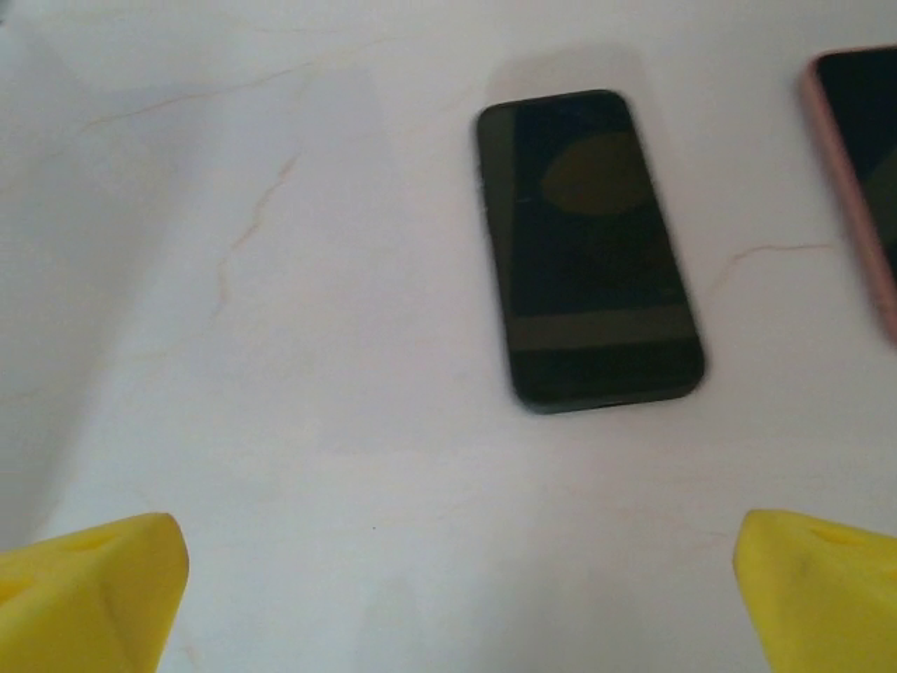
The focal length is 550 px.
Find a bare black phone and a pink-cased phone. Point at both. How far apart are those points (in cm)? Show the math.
Bare black phone: at (589, 250), depth ≈ 22.6 cm
Pink-cased phone: at (852, 182), depth ≈ 22.4 cm
Offset in the image plane ≈ 11.2 cm
Depth offset = 22.6 - 22.4 = 0.2 cm
Total distance = √(offset in the image plane² + depth offset²) = √(11.2² + 0.2²) = 11.2 cm
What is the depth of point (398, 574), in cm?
19.0
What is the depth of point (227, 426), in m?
0.220
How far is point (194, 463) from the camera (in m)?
0.215
